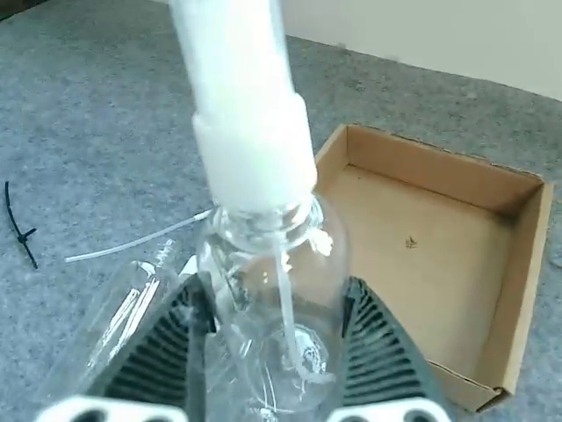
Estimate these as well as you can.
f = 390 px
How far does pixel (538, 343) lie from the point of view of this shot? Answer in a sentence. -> From where the picture was taken, pixel (538, 343) is about 9.3 in away.
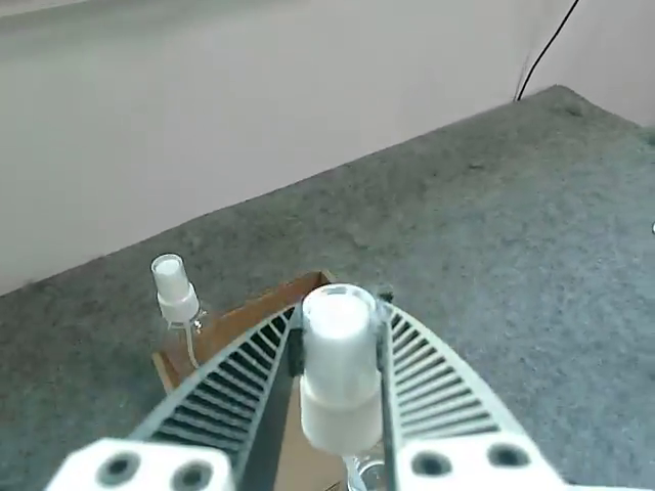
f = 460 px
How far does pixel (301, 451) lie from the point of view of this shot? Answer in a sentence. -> From where the picture was taken, pixel (301, 451) is about 12.9 in away.
